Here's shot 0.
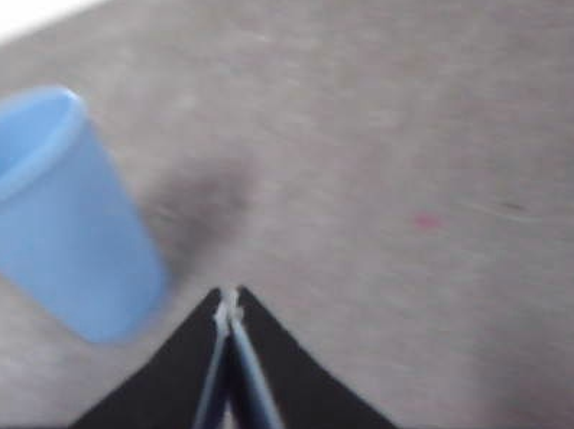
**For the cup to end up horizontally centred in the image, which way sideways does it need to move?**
right

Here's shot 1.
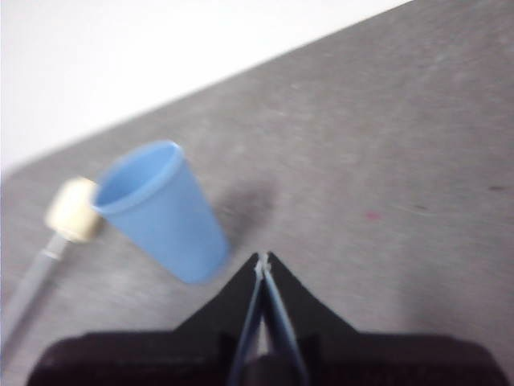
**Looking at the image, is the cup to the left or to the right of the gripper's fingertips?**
left

